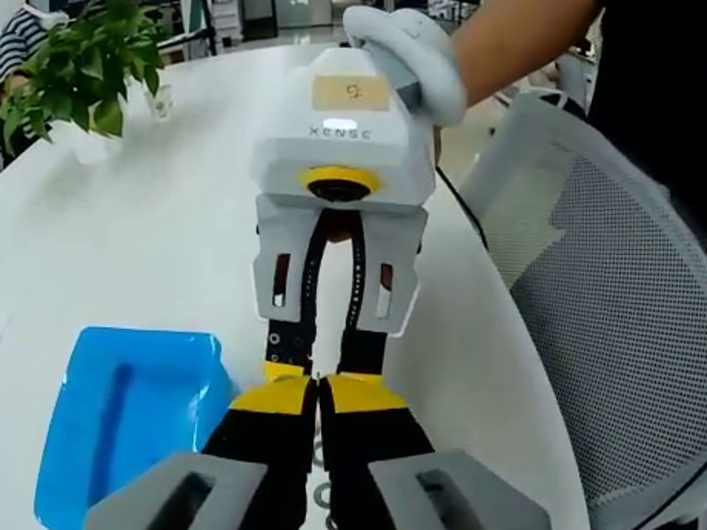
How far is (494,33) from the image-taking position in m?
0.17

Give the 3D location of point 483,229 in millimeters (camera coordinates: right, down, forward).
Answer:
(164, -41, 385)

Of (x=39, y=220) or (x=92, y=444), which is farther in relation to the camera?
(x=39, y=220)

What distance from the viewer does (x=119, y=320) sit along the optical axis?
252mm

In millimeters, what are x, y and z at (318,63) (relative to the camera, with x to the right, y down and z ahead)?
(-11, -71, 99)

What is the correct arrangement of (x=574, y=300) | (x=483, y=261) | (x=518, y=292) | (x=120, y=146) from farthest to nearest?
(x=120, y=146), (x=518, y=292), (x=483, y=261), (x=574, y=300)

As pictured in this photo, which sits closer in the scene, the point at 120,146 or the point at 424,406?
the point at 424,406

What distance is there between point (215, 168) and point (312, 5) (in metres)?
6.22

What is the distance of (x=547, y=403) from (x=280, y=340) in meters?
0.22

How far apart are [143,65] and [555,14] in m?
0.60

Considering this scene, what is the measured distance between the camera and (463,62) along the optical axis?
0.18 meters

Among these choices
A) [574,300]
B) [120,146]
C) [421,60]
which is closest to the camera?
[421,60]

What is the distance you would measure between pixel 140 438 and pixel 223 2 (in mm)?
6660

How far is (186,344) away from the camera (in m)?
0.20

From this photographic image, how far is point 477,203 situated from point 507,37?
9.14 inches

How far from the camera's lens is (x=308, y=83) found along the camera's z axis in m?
0.10

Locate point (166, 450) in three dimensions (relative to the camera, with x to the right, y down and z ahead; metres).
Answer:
(-0.126, 0.139, 0.176)

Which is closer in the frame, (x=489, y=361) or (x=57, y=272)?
(x=489, y=361)

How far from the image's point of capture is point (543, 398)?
21.5 cm

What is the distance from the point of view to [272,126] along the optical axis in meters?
0.09

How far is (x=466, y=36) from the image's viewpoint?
0.18 metres

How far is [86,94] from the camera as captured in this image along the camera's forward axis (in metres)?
0.35

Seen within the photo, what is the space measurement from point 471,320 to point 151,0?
6.08 meters
